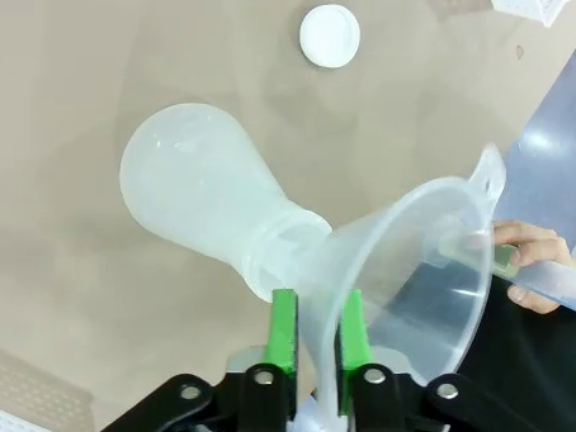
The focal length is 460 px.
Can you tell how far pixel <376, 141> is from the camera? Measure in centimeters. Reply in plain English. The camera sees pixel <376, 141> at a depth of 43 cm.
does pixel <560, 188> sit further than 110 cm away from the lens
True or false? true
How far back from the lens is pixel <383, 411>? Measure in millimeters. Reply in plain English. Pixel <383, 411> lies at roughly 89 mm from the camera.
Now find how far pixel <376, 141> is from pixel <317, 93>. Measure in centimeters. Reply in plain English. The real-world distance between pixel <317, 93> and pixel <376, 141> is approximately 9 cm.
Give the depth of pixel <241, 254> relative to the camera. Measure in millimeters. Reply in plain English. The range from the camera to pixel <241, 254> is 213 mm.
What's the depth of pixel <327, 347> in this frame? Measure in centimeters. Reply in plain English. From where the picture was taken, pixel <327, 347> is about 12 cm away.
